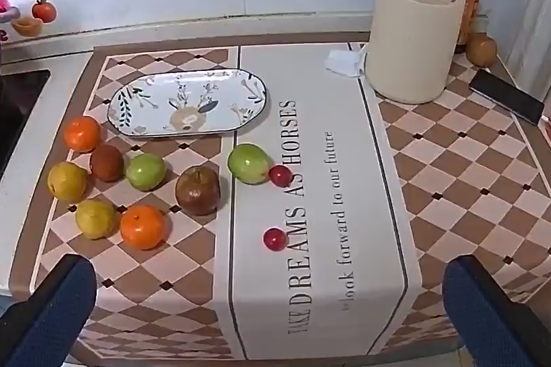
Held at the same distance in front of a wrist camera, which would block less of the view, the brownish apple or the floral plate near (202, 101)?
the brownish apple
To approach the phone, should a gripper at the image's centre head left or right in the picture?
right
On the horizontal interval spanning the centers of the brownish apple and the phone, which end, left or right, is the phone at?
right
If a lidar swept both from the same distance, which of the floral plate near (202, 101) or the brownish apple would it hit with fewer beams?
the brownish apple
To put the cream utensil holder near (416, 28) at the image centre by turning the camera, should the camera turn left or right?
right
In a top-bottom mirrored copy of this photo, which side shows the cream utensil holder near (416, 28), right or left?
right
